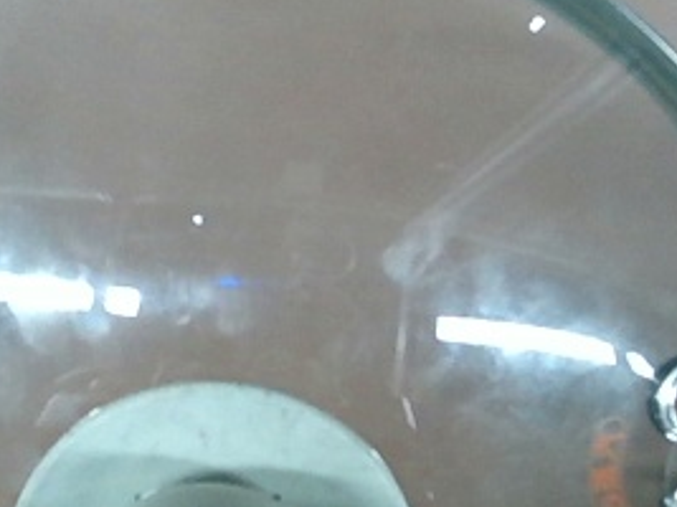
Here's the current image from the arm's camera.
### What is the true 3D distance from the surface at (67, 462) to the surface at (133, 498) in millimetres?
12 mm

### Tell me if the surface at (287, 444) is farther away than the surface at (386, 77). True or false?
False

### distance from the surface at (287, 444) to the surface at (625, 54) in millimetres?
107 mm

